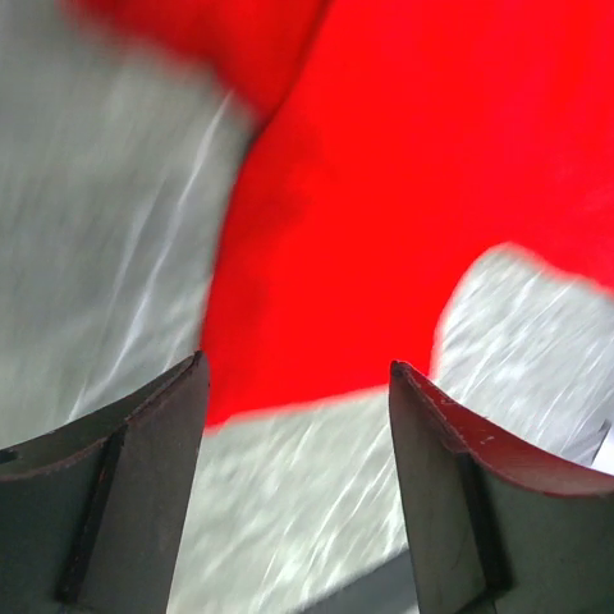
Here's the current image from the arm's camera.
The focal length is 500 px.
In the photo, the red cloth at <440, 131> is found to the right of the gripper.
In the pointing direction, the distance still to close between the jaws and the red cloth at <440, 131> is 128 mm.
